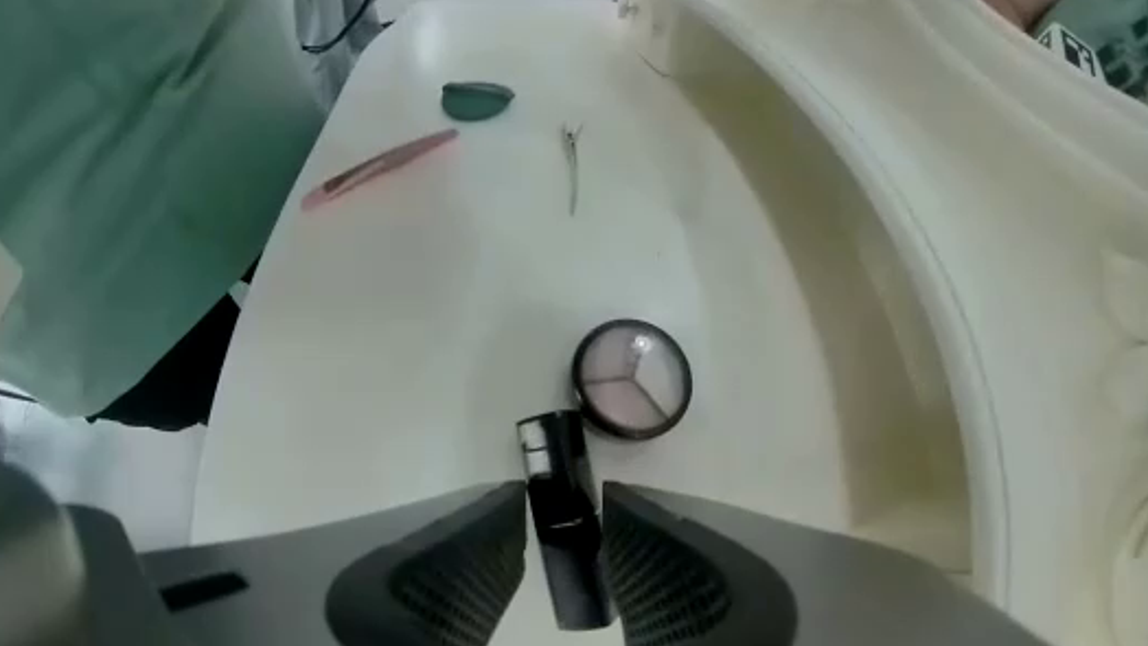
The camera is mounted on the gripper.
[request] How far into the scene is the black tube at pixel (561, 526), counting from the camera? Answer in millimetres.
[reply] 103 millimetres
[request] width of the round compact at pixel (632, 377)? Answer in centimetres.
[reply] 4.9 centimetres
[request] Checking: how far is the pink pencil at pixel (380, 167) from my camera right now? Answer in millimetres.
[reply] 186 millimetres
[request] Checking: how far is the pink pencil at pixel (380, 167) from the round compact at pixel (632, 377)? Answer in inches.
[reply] 7.8 inches
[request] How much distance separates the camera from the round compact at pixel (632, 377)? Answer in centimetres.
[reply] 13.1 centimetres
